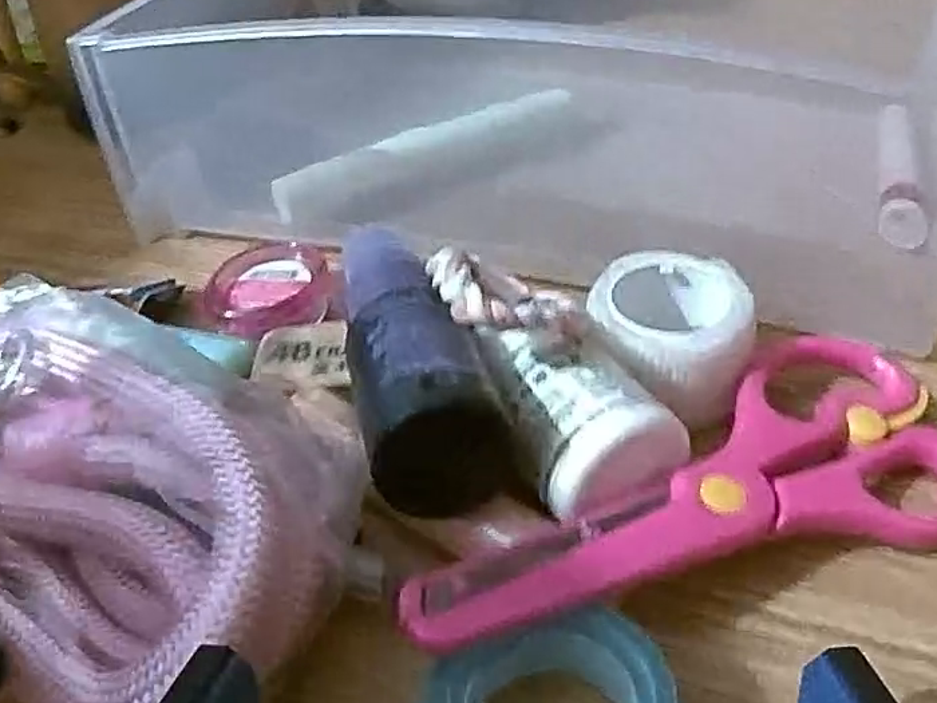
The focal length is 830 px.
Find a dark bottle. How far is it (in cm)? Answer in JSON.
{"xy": [412, 391], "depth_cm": 13.7}
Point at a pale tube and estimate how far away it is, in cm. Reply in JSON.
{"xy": [434, 162], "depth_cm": 20.4}
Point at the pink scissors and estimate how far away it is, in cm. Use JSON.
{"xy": [702, 525], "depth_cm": 14.3}
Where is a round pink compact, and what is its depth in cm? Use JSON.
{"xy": [271, 279], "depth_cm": 21.8}
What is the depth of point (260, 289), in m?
0.213
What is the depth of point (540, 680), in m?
0.145
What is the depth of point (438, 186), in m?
0.210
